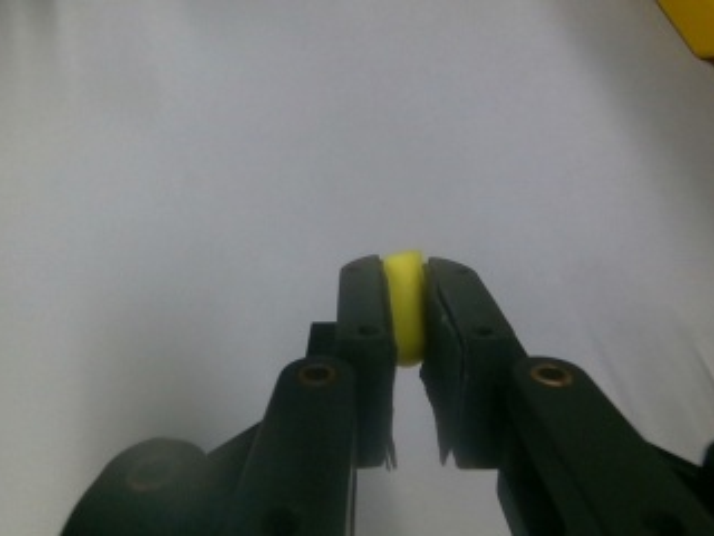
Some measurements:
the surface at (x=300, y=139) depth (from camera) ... 0.225 m
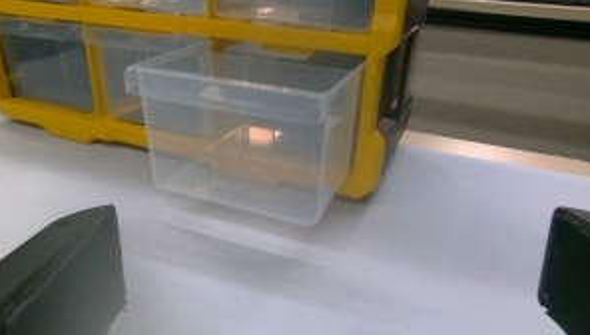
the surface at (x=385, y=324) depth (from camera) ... 0.213 m
